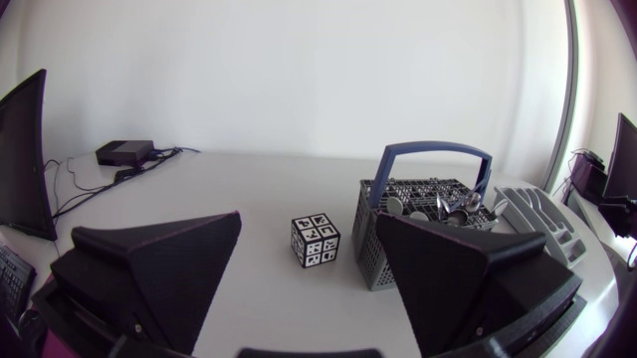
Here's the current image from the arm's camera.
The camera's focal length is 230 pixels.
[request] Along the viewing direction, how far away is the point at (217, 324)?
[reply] 225 millimetres
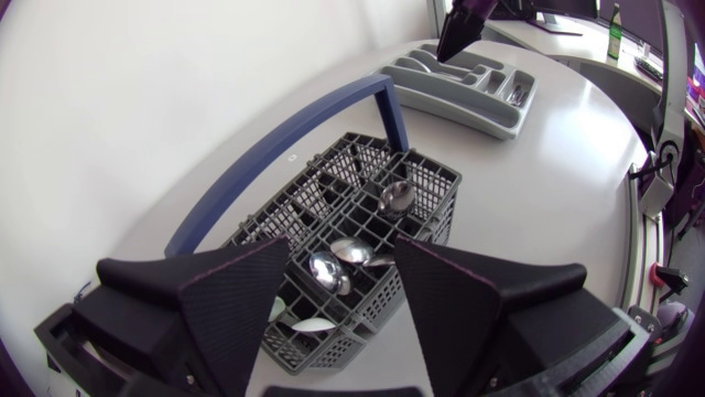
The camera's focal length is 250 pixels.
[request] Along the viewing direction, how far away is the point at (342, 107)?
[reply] 163 millimetres
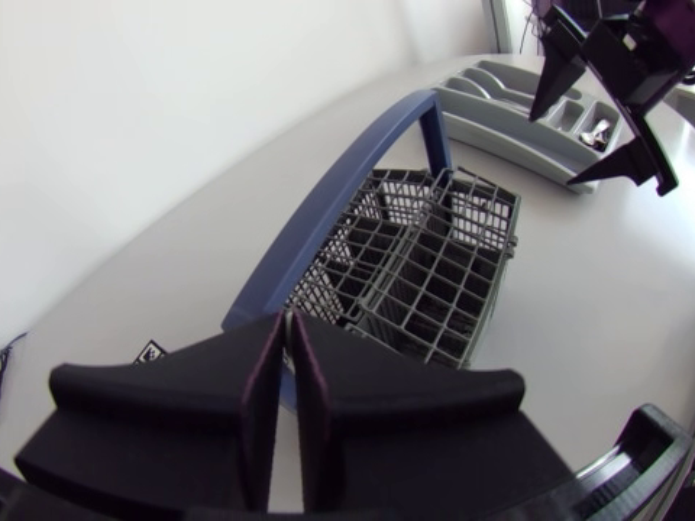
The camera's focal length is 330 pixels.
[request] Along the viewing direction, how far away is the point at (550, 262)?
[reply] 326 millimetres
